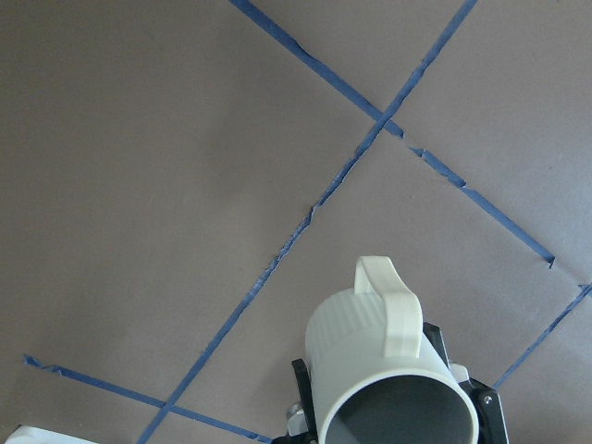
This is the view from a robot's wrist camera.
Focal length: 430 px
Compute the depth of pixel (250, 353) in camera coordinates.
Approximately 49.4 cm
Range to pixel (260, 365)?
Approximately 50.5 cm
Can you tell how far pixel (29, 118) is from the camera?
Approximately 35.0 cm
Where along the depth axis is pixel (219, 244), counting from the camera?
Approximately 43.2 cm
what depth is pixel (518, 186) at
Approximately 48.4 cm
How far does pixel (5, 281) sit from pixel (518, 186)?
Approximately 53.7 cm
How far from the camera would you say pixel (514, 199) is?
Approximately 49.0 cm
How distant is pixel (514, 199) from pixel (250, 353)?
Approximately 35.0 cm
